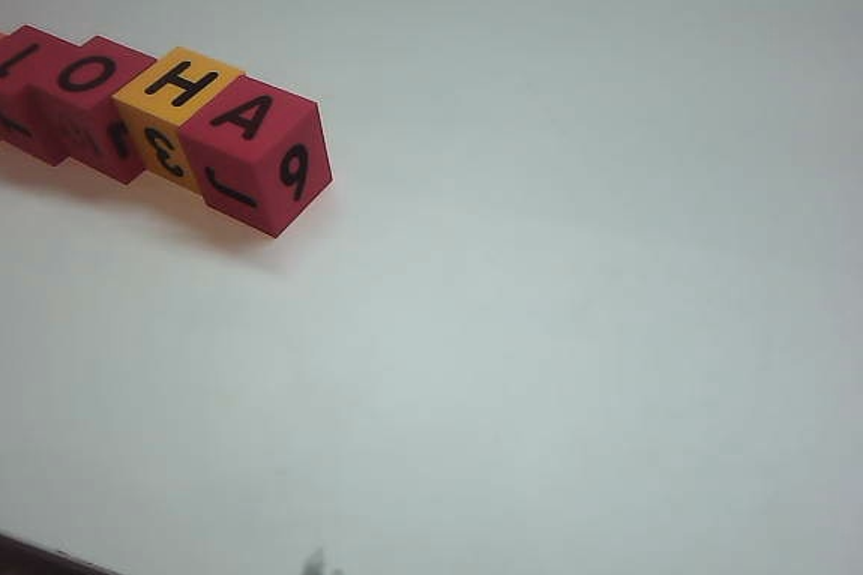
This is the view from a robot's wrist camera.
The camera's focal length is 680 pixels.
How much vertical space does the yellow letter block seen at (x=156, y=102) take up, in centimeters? 5.0 centimeters
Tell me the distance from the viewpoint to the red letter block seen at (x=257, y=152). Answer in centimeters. 32.0 centimeters
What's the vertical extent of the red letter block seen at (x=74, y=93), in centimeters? 5.0 centimeters
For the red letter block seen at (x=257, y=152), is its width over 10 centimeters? no
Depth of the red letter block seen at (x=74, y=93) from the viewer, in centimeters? 35.7 centimeters
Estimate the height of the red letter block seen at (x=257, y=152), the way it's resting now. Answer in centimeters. 5.1 centimeters
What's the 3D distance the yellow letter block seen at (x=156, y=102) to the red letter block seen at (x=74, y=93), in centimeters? 4.7 centimeters
